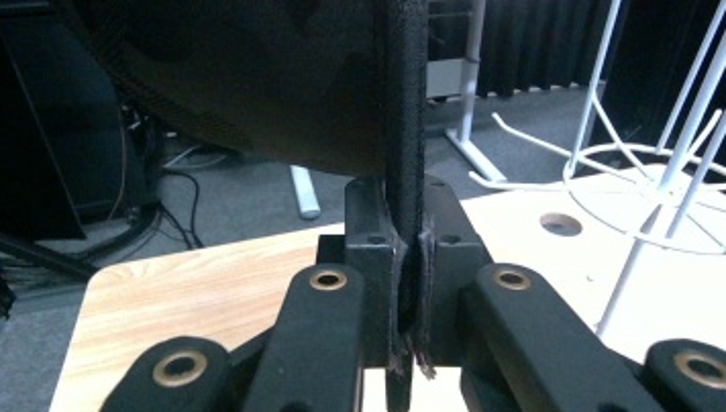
How far does the spot at 270,198 sit from the spot at 527,125 (m)?
1.22 metres.
How far is the spot at 480,137 away from the spot at 90,302 (m)?
1.76 metres.
Estimate depth: the spot at 94,233. I need it in m.
1.38 metres.
